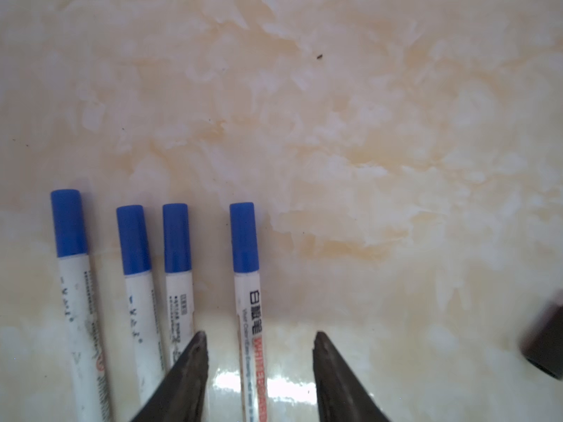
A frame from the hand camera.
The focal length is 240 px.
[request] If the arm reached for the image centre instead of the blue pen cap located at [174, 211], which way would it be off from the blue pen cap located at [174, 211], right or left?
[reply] Right
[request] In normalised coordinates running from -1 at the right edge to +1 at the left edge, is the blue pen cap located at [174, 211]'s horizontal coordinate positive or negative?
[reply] Positive
